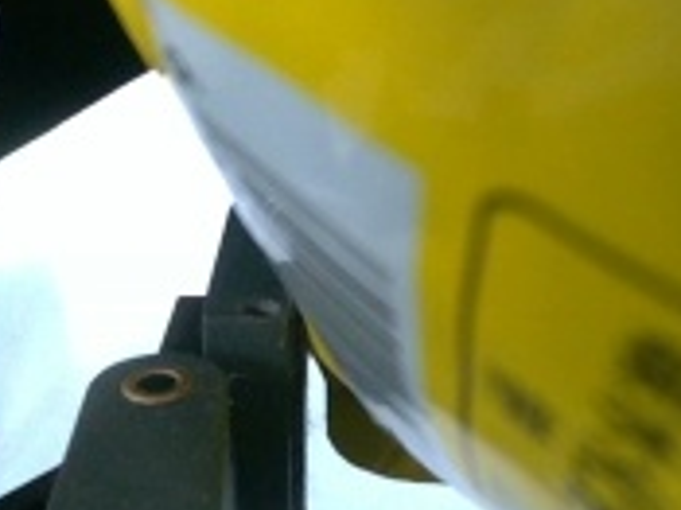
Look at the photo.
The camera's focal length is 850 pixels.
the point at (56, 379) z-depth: 293 millimeters
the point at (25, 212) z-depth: 362 millimeters
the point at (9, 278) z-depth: 338 millimeters
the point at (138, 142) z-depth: 367 millimeters
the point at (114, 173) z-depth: 359 millimeters
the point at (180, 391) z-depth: 78 millimeters
